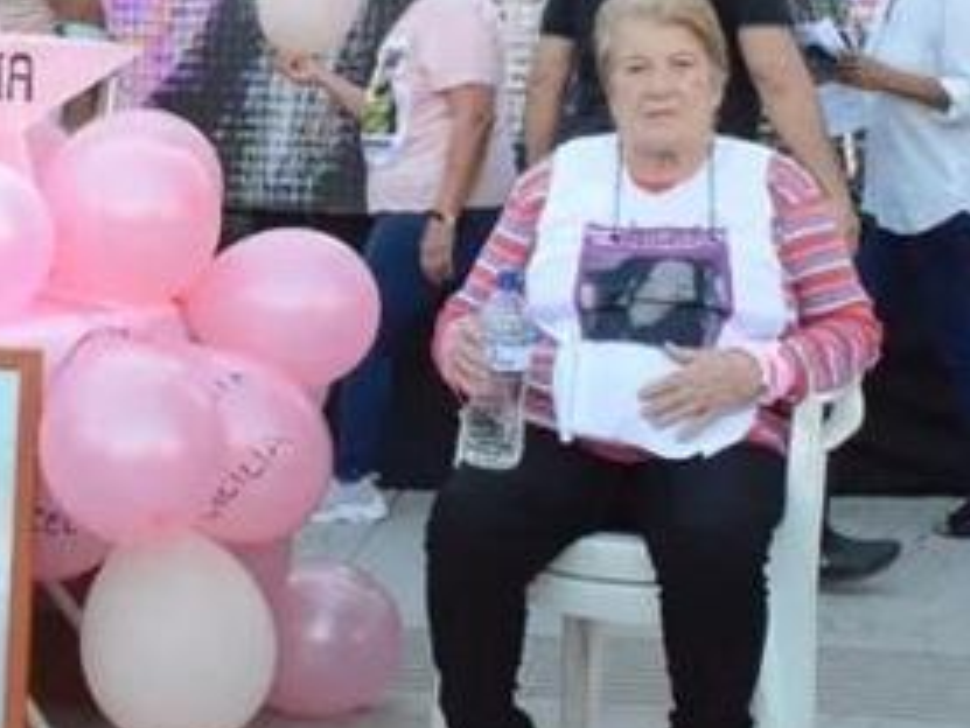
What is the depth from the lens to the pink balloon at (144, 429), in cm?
344.3
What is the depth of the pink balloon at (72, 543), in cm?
376.2
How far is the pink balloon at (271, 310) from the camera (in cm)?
399.3
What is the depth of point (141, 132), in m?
3.99
